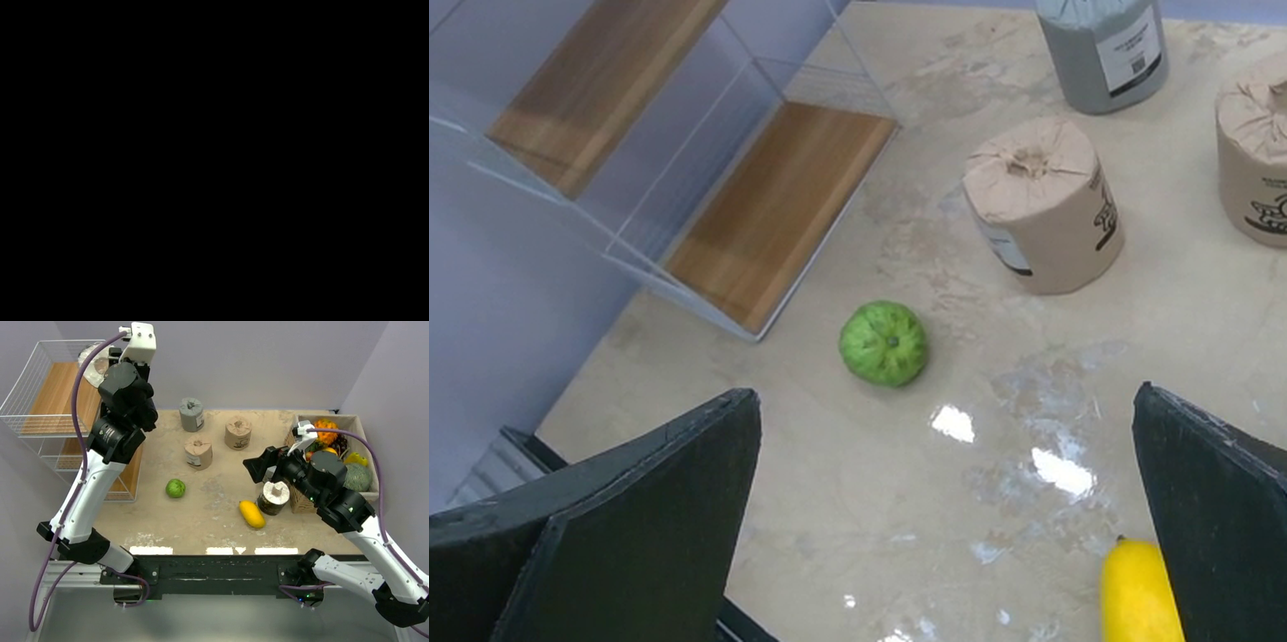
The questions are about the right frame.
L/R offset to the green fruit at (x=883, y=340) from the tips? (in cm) 5.3 centimetres left
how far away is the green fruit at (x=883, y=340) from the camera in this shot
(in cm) approximately 53.8 centimetres
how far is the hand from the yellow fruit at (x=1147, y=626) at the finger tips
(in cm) approximately 30.5 centimetres
